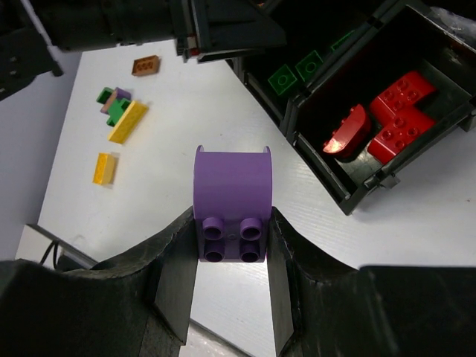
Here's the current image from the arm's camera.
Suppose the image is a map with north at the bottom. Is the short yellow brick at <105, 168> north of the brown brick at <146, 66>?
yes

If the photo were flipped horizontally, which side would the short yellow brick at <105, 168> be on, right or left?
right

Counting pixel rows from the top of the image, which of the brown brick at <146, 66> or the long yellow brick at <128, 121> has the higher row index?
the long yellow brick

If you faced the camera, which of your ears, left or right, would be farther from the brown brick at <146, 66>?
left

